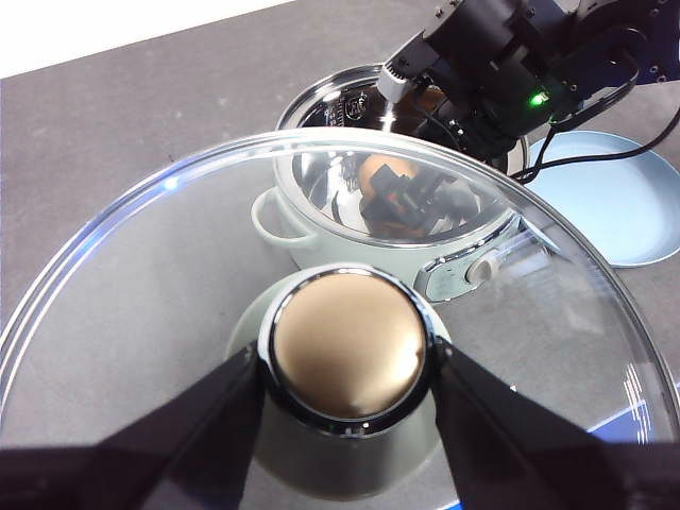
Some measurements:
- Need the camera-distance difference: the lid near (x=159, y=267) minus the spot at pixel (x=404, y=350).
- ~412mm
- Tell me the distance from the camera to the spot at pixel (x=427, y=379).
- ~111mm
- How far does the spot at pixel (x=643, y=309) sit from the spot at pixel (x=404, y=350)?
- ~482mm
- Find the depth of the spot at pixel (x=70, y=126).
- ~667mm
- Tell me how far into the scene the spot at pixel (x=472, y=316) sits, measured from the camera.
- ~497mm
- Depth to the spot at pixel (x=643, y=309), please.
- ~495mm
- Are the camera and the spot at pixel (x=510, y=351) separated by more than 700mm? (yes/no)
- no
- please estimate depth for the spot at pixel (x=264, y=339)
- ~116mm
